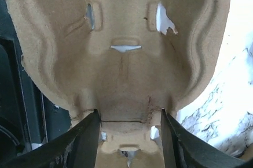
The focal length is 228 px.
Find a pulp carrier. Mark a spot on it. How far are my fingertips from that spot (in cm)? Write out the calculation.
Where the fingertips would meet: at (129, 117), depth ≈ 14.9 cm
Pulp carrier: at (120, 24), depth ≈ 14.0 cm
Ahead = object depth - fingertip depth = 14.0 - 14.9 = -0.9 cm
Right of the fingertips ≈ -0.5 cm
Down from the fingertips ≈ -5.9 cm
Total distance = √(ahead² + right² + down²) = √((-0.9)² + (-0.5)² + (-5.9)²) = 6.0 cm
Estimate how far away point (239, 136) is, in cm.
22.0
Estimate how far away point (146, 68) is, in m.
0.141
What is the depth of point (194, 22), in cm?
10.3
